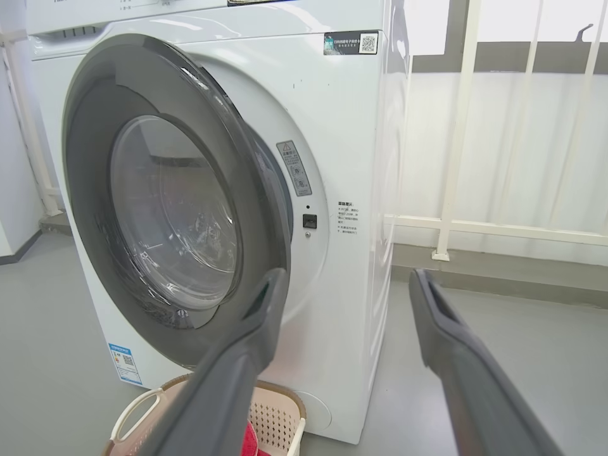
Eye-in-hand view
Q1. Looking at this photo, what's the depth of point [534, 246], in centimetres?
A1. ~115.8 cm.

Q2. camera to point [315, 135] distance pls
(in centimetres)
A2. ~40.8 cm.

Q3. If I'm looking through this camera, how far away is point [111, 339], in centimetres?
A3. ~71.4 cm.

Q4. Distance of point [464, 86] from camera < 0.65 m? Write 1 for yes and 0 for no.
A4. 0

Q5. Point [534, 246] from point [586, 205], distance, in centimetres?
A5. ~23.3 cm.

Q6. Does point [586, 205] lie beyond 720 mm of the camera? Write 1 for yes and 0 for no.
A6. 1

